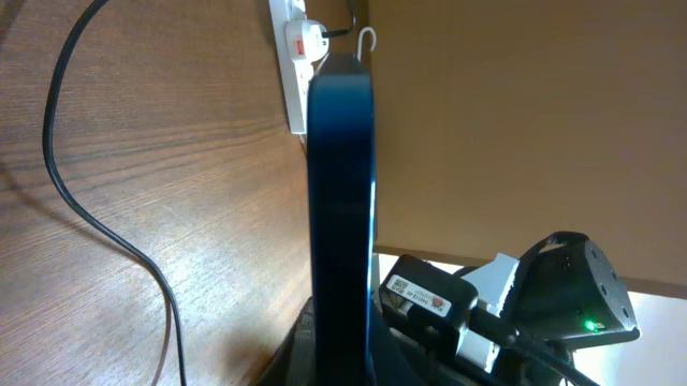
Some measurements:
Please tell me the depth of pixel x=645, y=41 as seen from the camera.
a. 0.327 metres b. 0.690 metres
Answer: b
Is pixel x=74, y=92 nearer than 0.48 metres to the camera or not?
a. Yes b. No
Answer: a
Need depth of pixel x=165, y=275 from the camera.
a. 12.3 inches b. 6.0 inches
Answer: a
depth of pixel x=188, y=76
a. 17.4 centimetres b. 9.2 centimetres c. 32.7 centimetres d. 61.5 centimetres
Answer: c
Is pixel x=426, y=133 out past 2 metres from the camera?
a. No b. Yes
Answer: a
